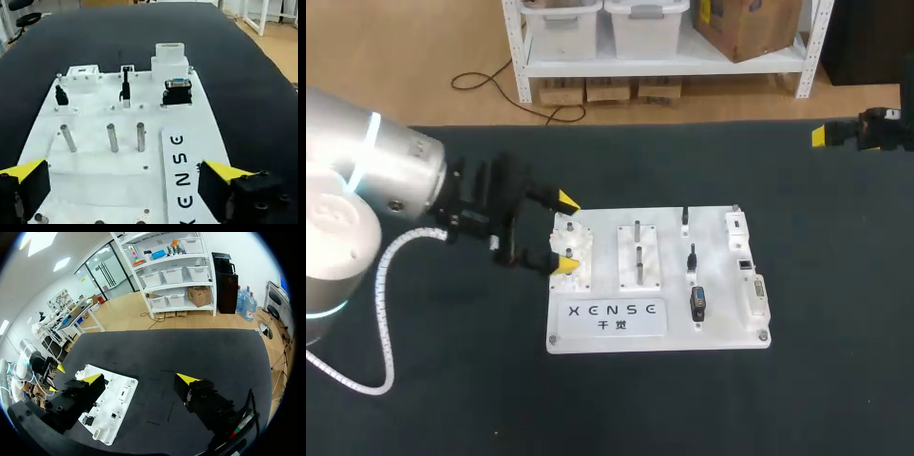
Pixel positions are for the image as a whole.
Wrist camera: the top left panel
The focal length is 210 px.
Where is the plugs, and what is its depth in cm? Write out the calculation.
Pixel: (176, 93)
Edges: (164, 91), (191, 91)
Span in the image = 191 - 164 = 27 px
Physical span ≈ 3.6 cm
Depth = focal length × physical span / span in the image = 210 × 3.6 / 27 = 28.0 cm
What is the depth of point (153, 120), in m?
0.270
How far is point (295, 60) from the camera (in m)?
1.727
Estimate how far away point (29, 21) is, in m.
1.925
